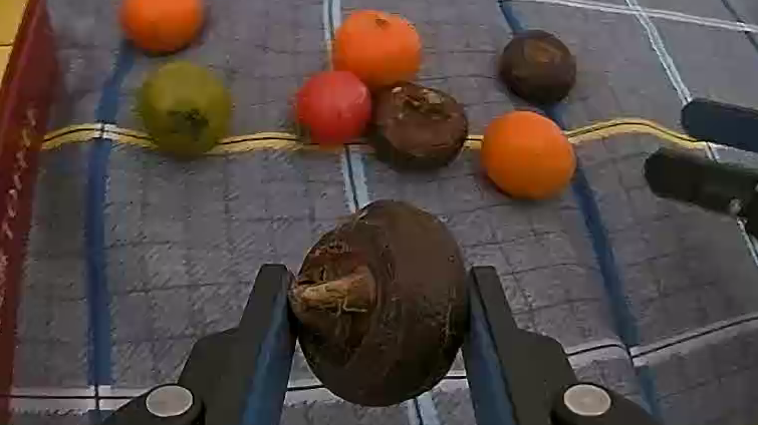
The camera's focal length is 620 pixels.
<question>What width must the gripper clear to close on the red tomato at pixel (330, 103), in cm? Format: JSON</question>
<answer>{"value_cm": 3.0}</answer>
<question>what is distance of the red tomato at pixel (330, 103) to the camera
I need it in cm. Format: JSON</question>
<answer>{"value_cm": 24.2}</answer>
